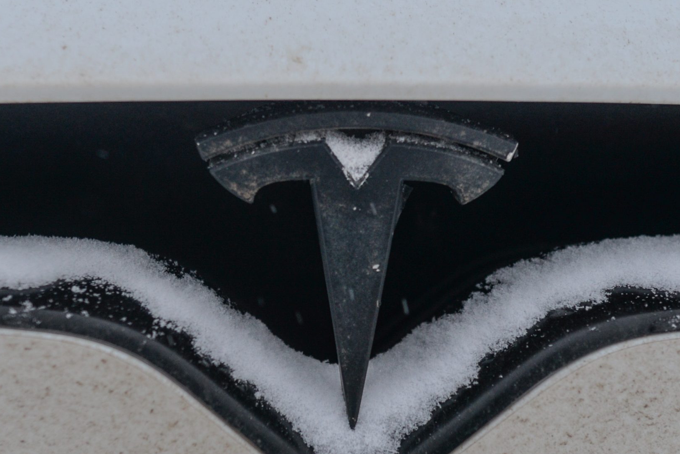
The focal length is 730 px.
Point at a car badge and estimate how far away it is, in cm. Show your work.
Pixel: (357, 192)
Endpoints: (340, 105), (353, 426)
Size in pixels = √((353 - 340)² + (426 - 105)²) = 321 px
True size ≈ 9.3 cm
Depth = focal length × true size / size in pixels = 730 × 9.3 / 321 = 21.1 cm
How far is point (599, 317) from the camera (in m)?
0.23
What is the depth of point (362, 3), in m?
0.21
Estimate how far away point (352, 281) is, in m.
0.22
